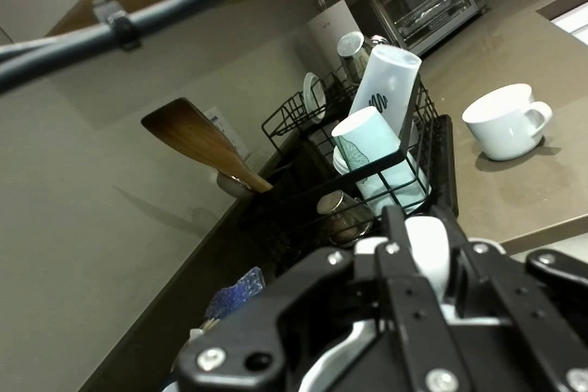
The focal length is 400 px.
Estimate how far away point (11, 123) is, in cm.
45.0
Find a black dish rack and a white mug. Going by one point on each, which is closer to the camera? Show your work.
Black dish rack: at (281, 219), depth ≈ 57.7 cm
White mug: at (507, 118), depth ≈ 49.1 cm
Compare the depths: 49.1 < 57.7
Closer: white mug
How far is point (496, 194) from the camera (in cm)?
48.1
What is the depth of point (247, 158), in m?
0.78
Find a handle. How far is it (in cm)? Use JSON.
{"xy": [538, 106], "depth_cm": 47.4}
